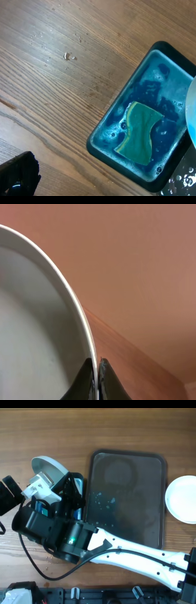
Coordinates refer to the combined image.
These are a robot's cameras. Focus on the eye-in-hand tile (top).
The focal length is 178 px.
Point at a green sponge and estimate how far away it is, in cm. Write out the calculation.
Position in the image: (139, 133)
Endpoints: (130, 160), (147, 106)
Span in pixels = sqrt((147 - 130)^2 + (160 - 106)^2) = 57 px
True span ≈ 12.1 cm
Depth = focal length * true span / span in pixels = 178 * 12.1 / 57 = 37.8 cm
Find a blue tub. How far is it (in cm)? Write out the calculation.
Position in the image: (113, 117)
Endpoints: (119, 172), (194, 65)
Span in pixels = sqrt((194 - 119)^2 + (172 - 65)^2) = 131 px
True span ≈ 29.3 cm
Depth = focal length * true span / span in pixels = 178 * 29.3 / 131 = 39.8 cm
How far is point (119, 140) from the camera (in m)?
0.372
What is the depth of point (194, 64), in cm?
41.3
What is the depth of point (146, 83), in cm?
39.0
